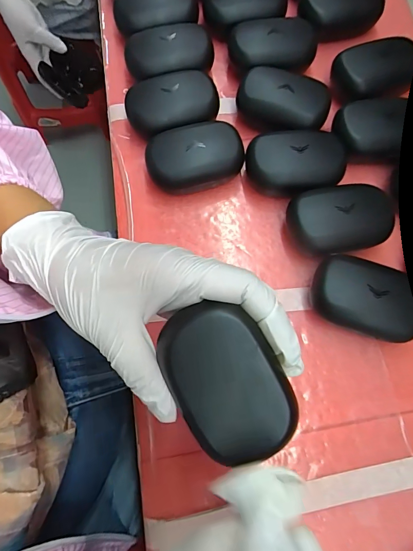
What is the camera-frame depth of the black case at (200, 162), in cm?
30.4
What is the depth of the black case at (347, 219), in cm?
28.7
